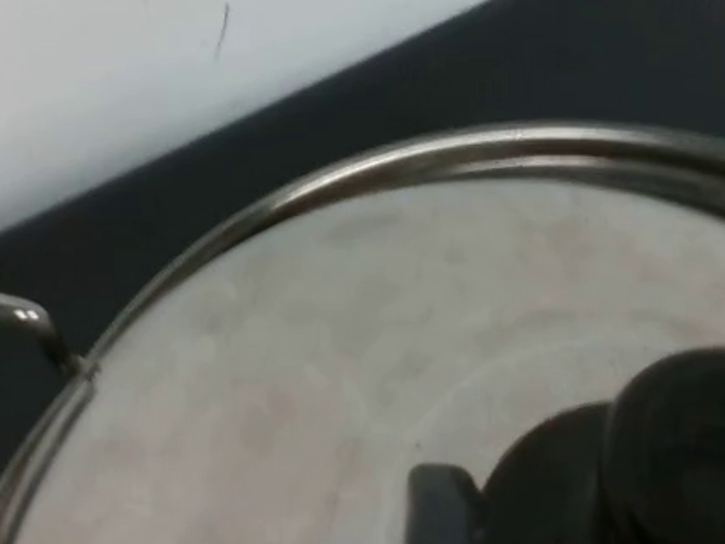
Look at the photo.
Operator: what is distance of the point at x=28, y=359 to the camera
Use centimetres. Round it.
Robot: 38 cm
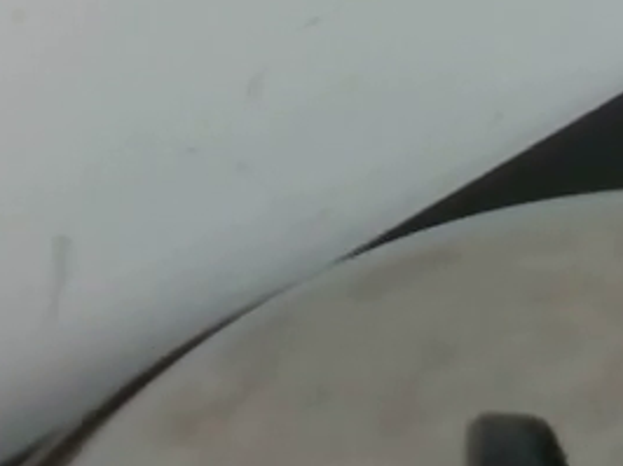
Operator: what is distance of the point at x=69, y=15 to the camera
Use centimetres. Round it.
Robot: 33 cm
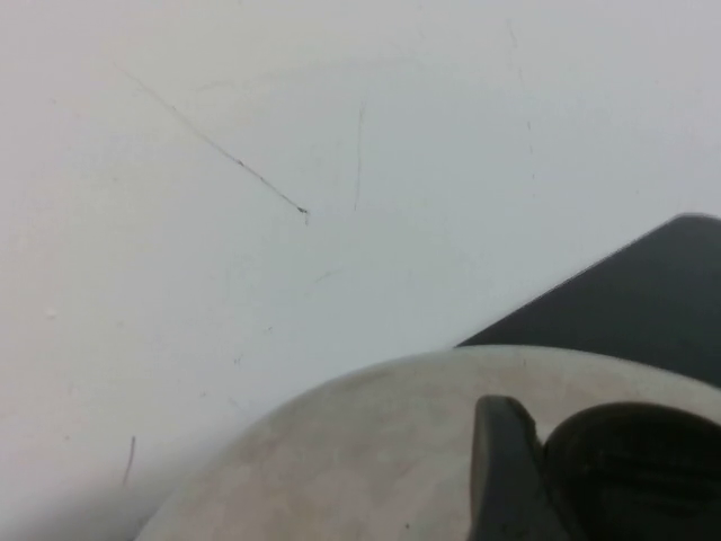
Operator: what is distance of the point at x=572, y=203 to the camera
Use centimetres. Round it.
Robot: 56 cm
